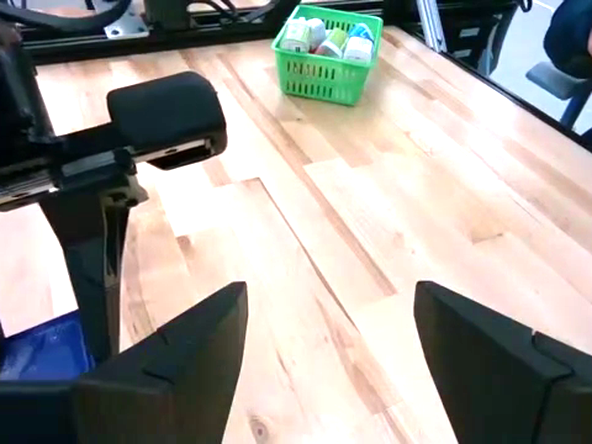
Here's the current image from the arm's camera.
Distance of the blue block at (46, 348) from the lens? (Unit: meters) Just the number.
0.152
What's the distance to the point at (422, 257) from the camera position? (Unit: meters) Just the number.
0.314
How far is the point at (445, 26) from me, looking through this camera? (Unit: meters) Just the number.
0.695
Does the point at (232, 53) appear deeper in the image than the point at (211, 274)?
yes
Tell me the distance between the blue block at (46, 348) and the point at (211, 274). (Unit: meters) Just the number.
0.139
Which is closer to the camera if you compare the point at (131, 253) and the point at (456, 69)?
point at (131, 253)
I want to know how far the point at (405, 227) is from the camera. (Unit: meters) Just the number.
0.335
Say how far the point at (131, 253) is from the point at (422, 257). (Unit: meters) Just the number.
0.221
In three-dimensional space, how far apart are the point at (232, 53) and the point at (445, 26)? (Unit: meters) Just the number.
0.399
